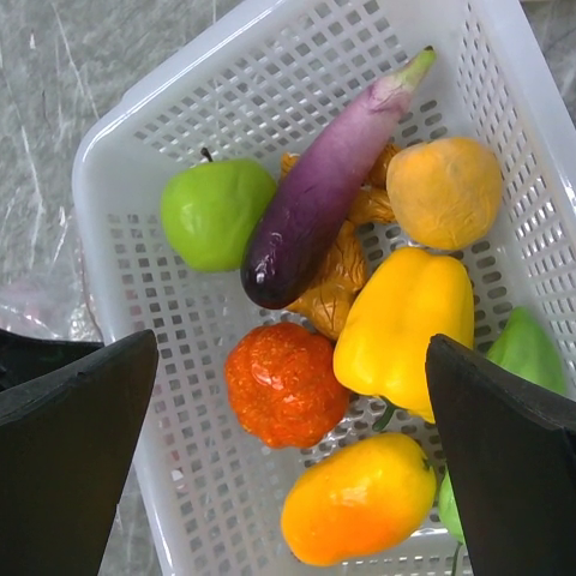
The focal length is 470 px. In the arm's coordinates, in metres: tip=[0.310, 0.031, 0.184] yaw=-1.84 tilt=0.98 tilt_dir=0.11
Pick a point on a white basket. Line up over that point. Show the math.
White basket: at (253, 89)
Spot straight below the gripper: (394, 323)
Offset right in the image ≈ -0.086 m
Offset up in the image ≈ 0.137 m
Image right, in the arm's axes = (cos(yaw), sin(yaw)) = (cos(-1.84), sin(-1.84)) = (-0.266, -0.964)
Image up, in the arm's axes = (-sin(yaw), cos(yaw)) = (0.964, -0.266)
Move = offset right × image right + offset up × image up = -0.086 × (-0.266, -0.964) + 0.137 × (0.964, -0.266) = (0.155, 0.046) m
Goal = tip + move = (0.310, 0.031) + (0.155, 0.046) = (0.465, 0.077) m
Distance to move = √(0.155² + 0.046²) = 0.162 m
Lined up before the move (within 0.02 m)? 0.162 ≥ 0.02, so no
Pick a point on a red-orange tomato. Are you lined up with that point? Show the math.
Red-orange tomato: at (288, 401)
Spot straight below the gripper: (394, 323)
Offset right in the image ≈ -0.066 m
Offset up in the image ≈ -0.047 m
Image right, in the arm's axes = (cos(yaw), sin(yaw)) = (cos(-1.84), sin(-1.84)) = (-0.266, -0.964)
Image up, in the arm's axes = (-sin(yaw), cos(yaw)) = (0.964, -0.266)
Move = offset right × image right + offset up × image up = -0.066 × (-0.266, -0.964) + (-0.047) × (0.964, -0.266) = (-0.028, 0.076) m
Goal = tip + move = (0.310, 0.031) + (-0.028, 0.076) = (0.282, 0.107) m
Distance to move = √((-0.028)² + 0.076²) = 0.081 m
Lined up (within 0.02 m)? 0.081 ≥ 0.02, so no
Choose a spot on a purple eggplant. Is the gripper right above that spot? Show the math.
Purple eggplant: at (293, 237)
Spot straight below the gripper: (394, 323)
Offset right in the image ≈ -0.058 m
Offset up in the image ≈ 0.047 m
Image right, in the arm's axes = (cos(yaw), sin(yaw)) = (cos(-1.84), sin(-1.84)) = (-0.266, -0.964)
Image up, in the arm's axes = (-sin(yaw), cos(yaw)) = (0.964, -0.266)
Move = offset right × image right + offset up × image up = -0.058 × (-0.266, -0.964) + 0.047 × (0.964, -0.266) = (0.061, 0.043) m
Goal = tip + move = (0.310, 0.031) + (0.061, 0.043) = (0.371, 0.074) m
Distance to move = √(0.061² + 0.043²) = 0.075 m
Lined up (within 0.02 m)? 0.075 ≥ 0.02, so no
